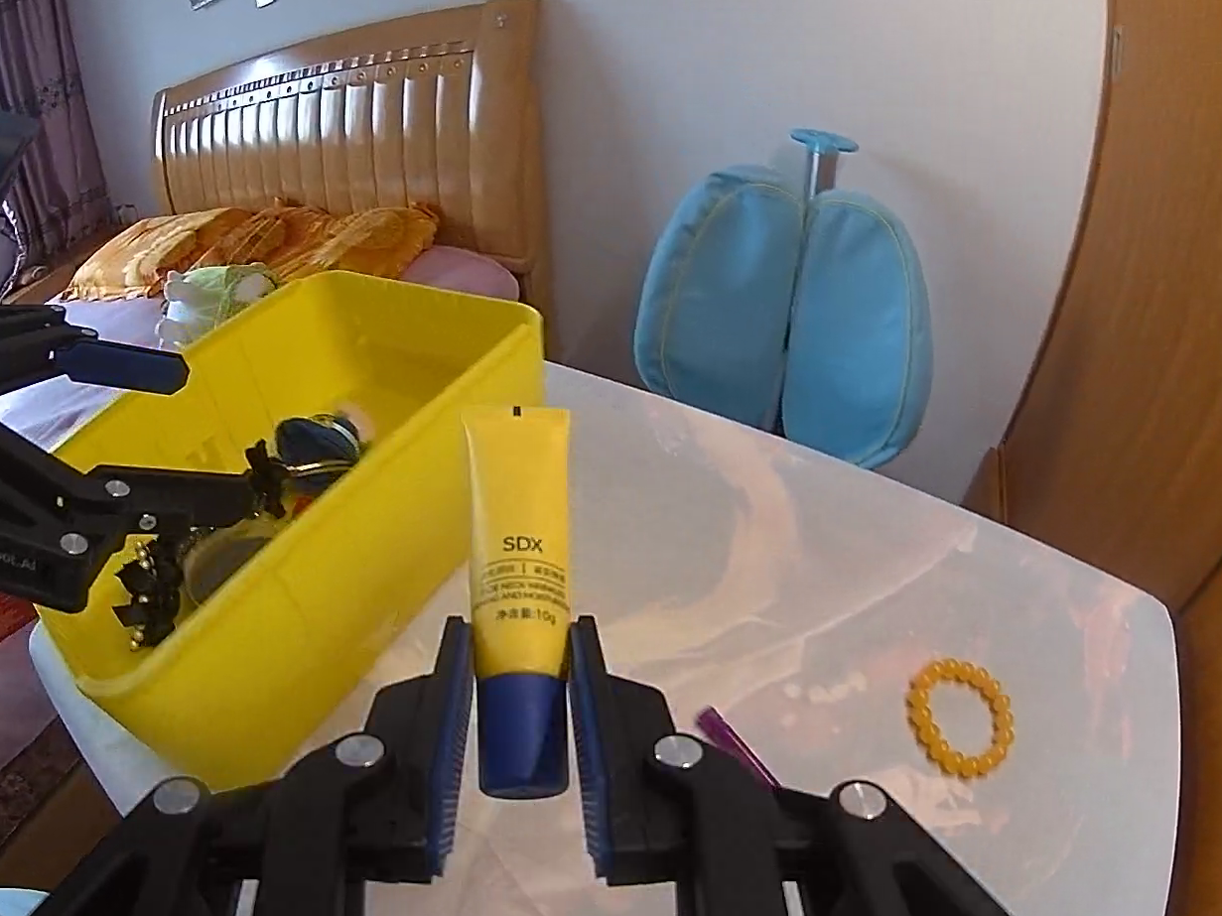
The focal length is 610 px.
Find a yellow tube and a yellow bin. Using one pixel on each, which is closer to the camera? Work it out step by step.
Yellow tube: at (515, 446), depth ~ 15.3 cm
Yellow bin: at (272, 652), depth ~ 25.2 cm
Depths: 15.3 < 25.2
Closer to the camera: yellow tube
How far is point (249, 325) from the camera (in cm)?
43.0
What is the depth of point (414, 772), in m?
0.078
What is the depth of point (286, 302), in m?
0.452
